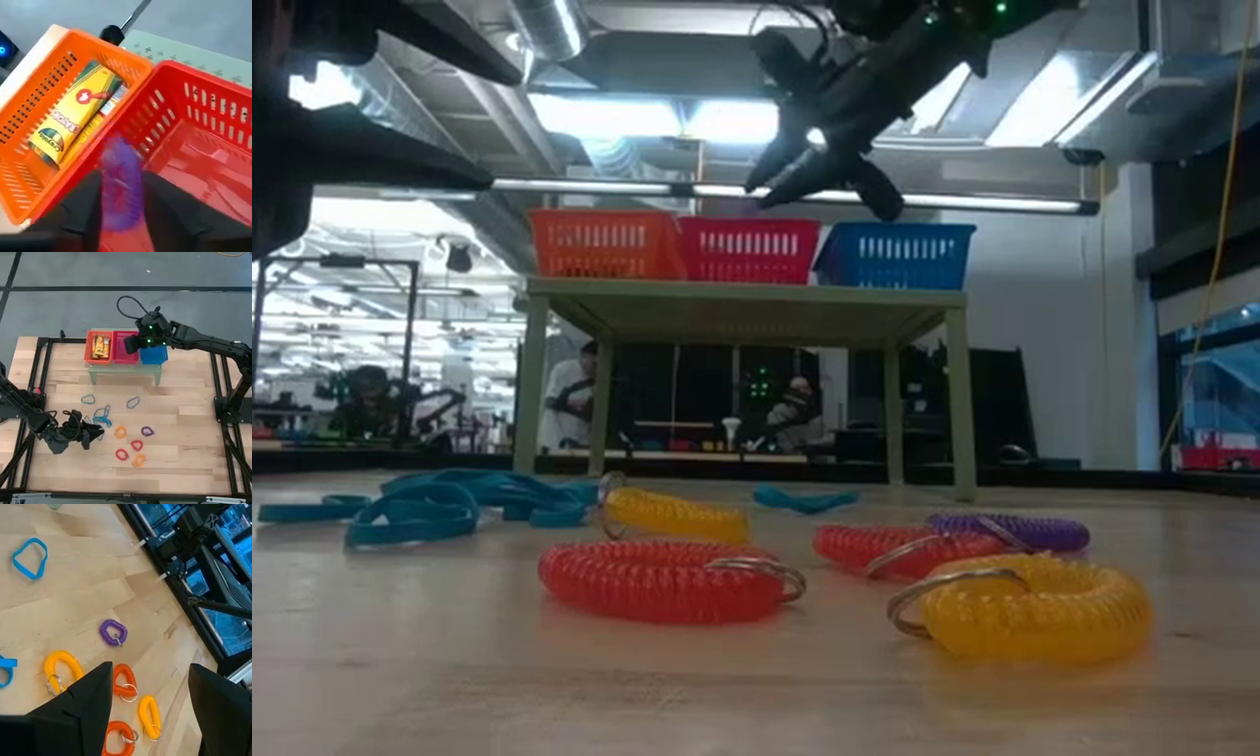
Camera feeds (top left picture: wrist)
* **the orange basket at pixel (x=20, y=132) lateral displacement from the jaws:** 9 cm left.
* **the orange basket at pixel (x=20, y=132) depth along approach from the gripper tips:** 15 cm.
